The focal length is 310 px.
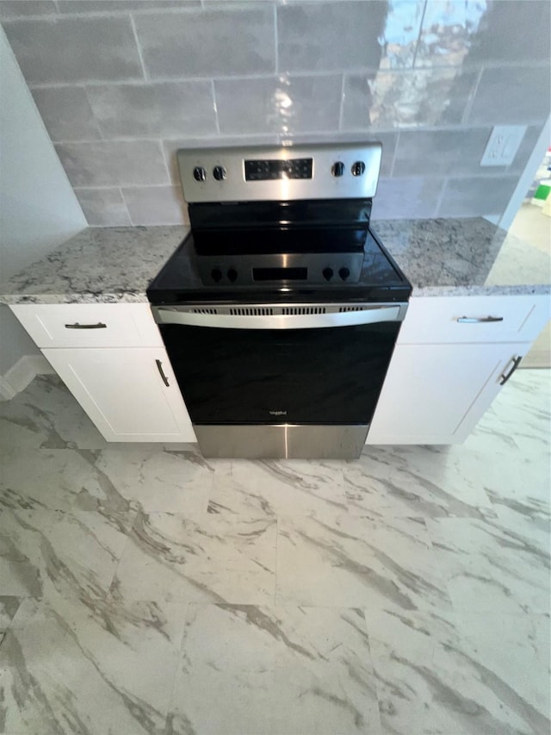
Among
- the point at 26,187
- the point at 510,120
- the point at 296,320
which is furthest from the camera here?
the point at 26,187

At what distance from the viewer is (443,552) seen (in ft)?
3.76

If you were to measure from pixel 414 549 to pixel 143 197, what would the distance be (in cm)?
170

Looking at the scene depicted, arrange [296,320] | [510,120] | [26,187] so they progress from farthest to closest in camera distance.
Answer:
[26,187], [510,120], [296,320]

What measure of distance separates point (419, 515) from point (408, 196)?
4.09 feet

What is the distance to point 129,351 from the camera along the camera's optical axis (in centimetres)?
104

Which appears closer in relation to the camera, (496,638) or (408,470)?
(496,638)

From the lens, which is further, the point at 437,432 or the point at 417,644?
the point at 437,432

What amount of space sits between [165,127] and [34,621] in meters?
1.73

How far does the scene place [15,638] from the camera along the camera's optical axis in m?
1.01

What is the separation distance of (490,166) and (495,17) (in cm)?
39

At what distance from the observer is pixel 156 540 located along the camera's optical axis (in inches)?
47.2

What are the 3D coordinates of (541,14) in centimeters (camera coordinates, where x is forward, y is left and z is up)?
(90, -76, 101)

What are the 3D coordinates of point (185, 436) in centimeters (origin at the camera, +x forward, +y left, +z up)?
(134, 39, -30)

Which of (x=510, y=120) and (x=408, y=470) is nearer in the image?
(x=510, y=120)

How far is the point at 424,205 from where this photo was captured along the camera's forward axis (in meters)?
1.22

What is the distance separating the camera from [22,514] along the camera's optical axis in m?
1.29

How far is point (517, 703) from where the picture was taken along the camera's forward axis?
0.88 meters

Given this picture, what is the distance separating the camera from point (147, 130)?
3.60 feet

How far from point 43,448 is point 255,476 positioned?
1.05 m

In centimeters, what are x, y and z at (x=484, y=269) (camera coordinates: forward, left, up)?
(92, -61, 29)

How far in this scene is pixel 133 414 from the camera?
1.27 m

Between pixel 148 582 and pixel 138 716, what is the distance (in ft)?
1.05
